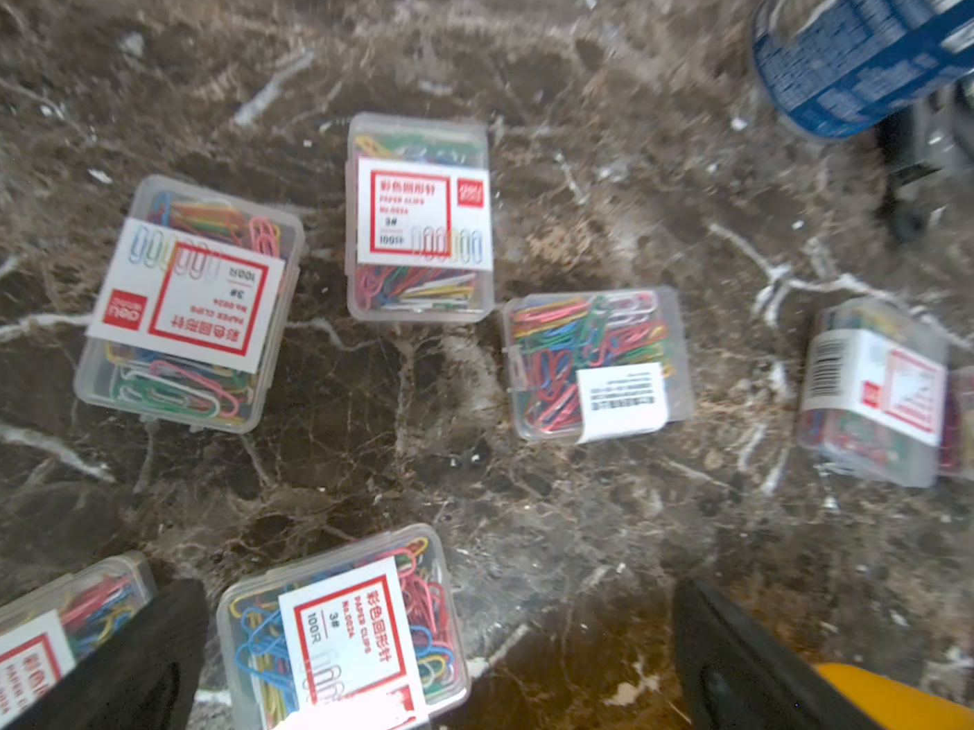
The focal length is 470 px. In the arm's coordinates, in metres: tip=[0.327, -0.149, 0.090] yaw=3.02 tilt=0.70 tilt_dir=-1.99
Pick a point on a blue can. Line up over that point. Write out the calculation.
Blue can: at (900, 34)
Where the gripper would land: (393, 542)
Error right in the picture ≈ 0.200 m
Error up in the picture ≈ 0.184 m
Picture right, in the arm's axes = (cos(yaw), sin(yaw)) = (cos(3.02), sin(3.02)) = (-0.993, 0.121)
Picture up, in the arm's axes = (-sin(yaw), cos(yaw)) = (-0.121, -0.993)
Move = error right × picture right + error up × picture up = 0.200 × (-0.993, 0.121) + 0.184 × (-0.121, -0.993) = (-0.221, -0.159) m
Goal = tip + move = (0.327, -0.149) + (-0.221, -0.159) = (0.106, -0.308) m
Length of the move = √((-0.221)² + (-0.159)²) = 0.272 m
Lined up to begin with (within 0.02 m)? 0.272 ≥ 0.02, so no
